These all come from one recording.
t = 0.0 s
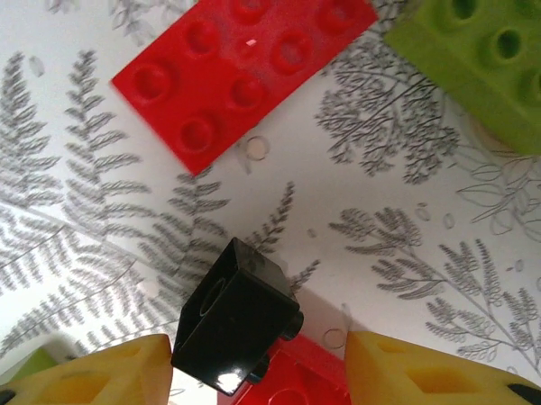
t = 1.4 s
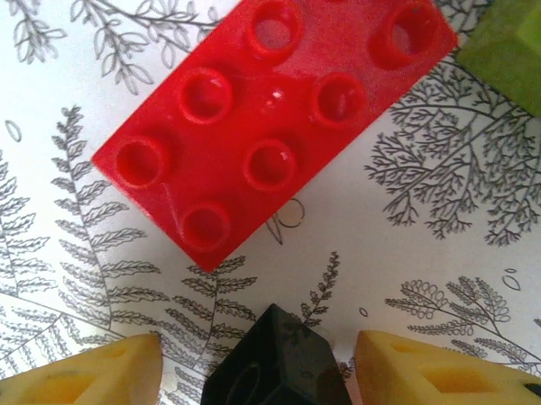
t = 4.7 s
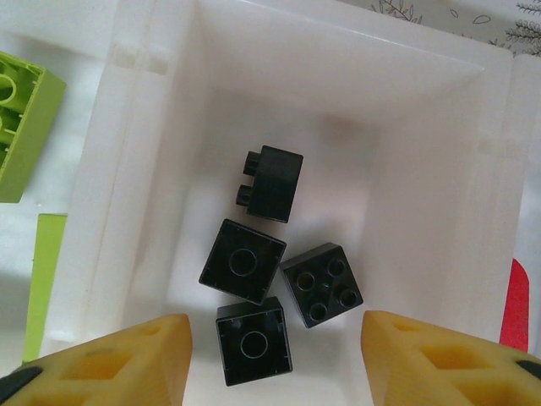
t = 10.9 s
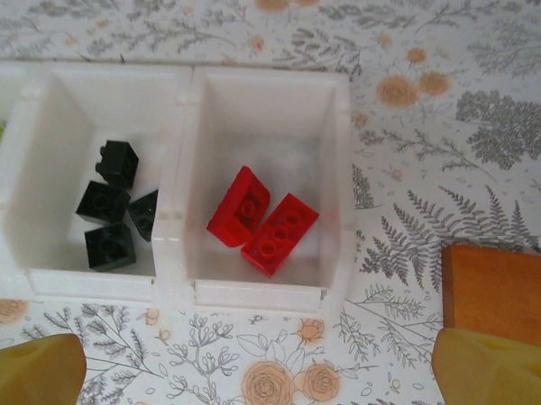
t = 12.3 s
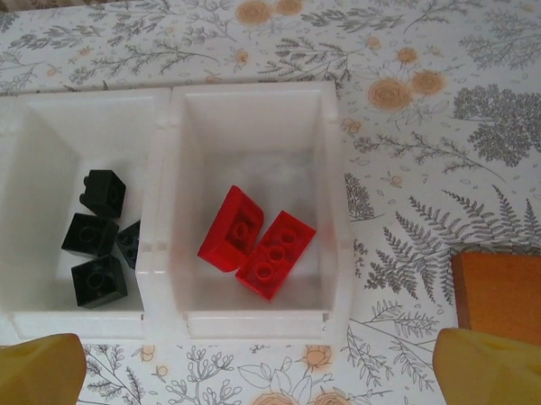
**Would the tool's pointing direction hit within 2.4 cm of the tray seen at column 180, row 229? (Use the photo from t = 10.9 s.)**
no

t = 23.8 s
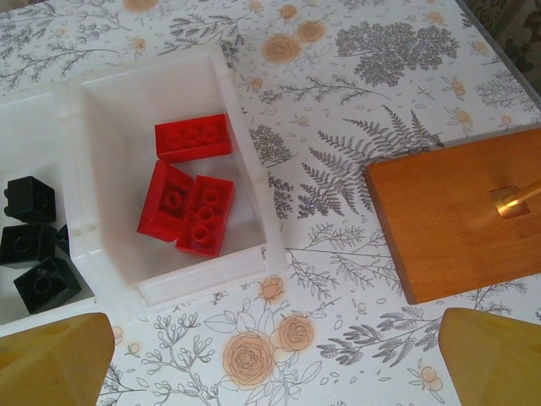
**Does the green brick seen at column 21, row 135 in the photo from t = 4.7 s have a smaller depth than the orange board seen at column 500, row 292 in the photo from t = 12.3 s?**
yes

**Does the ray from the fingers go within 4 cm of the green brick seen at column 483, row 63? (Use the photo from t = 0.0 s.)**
no

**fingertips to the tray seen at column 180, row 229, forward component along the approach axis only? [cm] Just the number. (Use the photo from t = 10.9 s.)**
13.3

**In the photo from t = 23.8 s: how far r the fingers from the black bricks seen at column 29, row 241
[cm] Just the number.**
25.7

